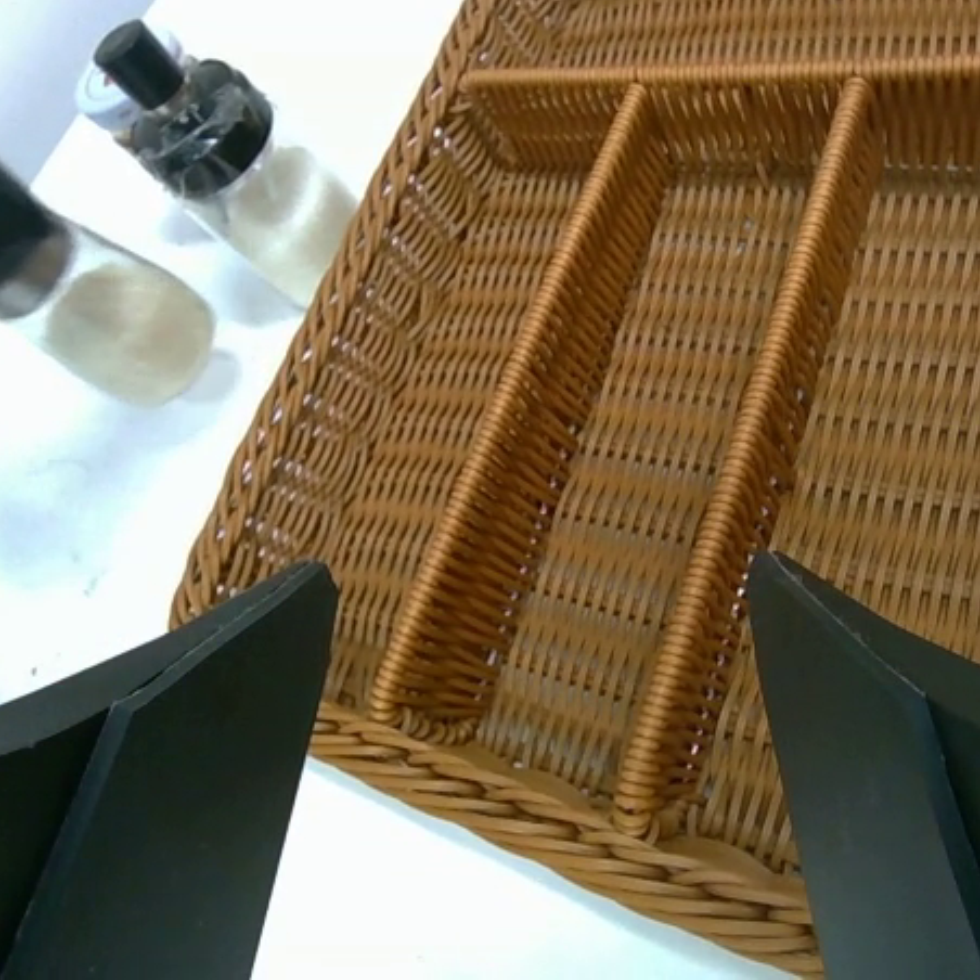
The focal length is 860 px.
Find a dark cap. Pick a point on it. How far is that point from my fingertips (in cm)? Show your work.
Where the fingertips would meet: at (538, 577), depth ≈ 14.9 cm
Dark cap: at (133, 57), depth ≈ 32.5 cm
Ahead = object depth − fingertip depth = 32.5 − 14.9 = 17.6 cm
Right of the fingertips ≈ -16.3 cm
Down from the fingertips ≈ -17.7 cm
Straight-line distance = √(ahead² + right² + down²) = √(17.6² + (-16.3)² + (-17.7)²) = 29.8 cm
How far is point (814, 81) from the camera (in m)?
0.296
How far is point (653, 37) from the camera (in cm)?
40.8
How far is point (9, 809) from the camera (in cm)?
6.4
